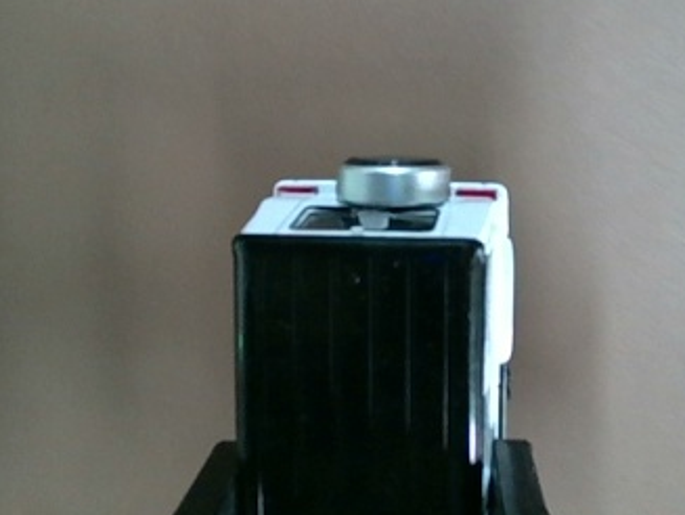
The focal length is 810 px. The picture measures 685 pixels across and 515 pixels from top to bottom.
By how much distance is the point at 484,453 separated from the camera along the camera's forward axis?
13.8 cm

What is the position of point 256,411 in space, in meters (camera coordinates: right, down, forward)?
(-0.014, 0.025, 0.141)

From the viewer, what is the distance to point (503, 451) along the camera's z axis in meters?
0.156

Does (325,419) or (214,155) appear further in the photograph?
(214,155)

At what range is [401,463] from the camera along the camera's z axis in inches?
5.35

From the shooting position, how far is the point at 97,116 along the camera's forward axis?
0.678ft

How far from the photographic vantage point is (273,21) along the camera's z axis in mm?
193

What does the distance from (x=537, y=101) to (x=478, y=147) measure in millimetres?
17

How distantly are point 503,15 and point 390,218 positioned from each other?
0.229ft

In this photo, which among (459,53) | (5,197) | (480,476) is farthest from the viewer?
(5,197)

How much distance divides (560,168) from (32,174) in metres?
0.132

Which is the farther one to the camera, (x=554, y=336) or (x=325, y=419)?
(x=554, y=336)

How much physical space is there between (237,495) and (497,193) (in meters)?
0.075

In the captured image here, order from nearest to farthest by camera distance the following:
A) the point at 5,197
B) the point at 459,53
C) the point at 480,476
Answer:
the point at 480,476, the point at 459,53, the point at 5,197

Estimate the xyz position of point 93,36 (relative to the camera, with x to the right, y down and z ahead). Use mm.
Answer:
(-62, -55, 203)

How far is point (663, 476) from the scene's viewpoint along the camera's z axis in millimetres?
193

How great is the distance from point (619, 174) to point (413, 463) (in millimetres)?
88

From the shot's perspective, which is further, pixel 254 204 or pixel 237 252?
pixel 254 204

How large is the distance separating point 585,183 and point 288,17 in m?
0.081

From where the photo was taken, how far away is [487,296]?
0.132 meters

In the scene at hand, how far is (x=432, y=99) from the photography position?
0.619 ft

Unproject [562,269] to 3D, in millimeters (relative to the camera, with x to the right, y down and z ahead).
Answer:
(52, 3, 190)

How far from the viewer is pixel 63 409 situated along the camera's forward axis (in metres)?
0.223
